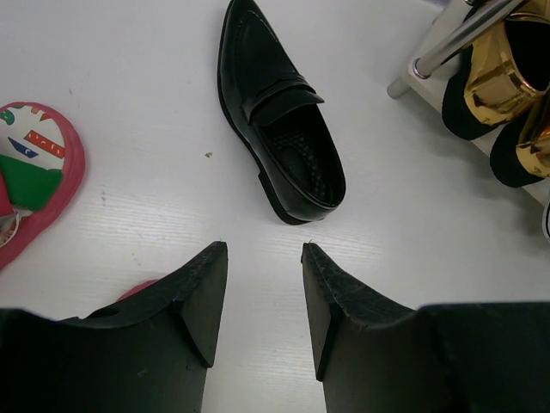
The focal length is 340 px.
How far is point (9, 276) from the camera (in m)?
0.355
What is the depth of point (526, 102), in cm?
37.0
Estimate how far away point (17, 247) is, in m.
0.346
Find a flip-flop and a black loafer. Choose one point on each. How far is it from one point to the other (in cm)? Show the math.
Flip-flop: at (43, 163), depth ≈ 34.8 cm
Black loafer: at (268, 102), depth ≈ 37.3 cm
Difference in the image plane ≈ 24.5 cm
Depth difference = 37.3 - 34.8 = 2.5 cm
Distance = sqrt(difference in the image plane^2 + depth difference^2) = sqrt(24.5^2 + 2.5^2) = 24.6 cm
